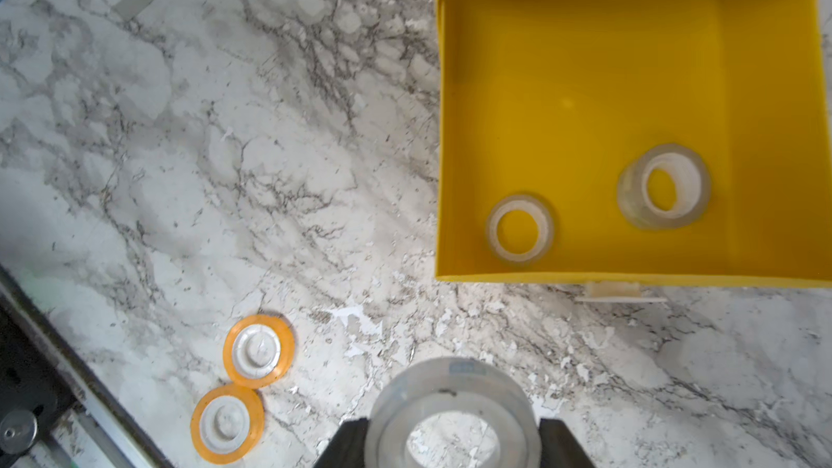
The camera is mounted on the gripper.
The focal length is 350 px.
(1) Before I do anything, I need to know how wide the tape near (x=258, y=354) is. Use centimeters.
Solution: 5.6cm
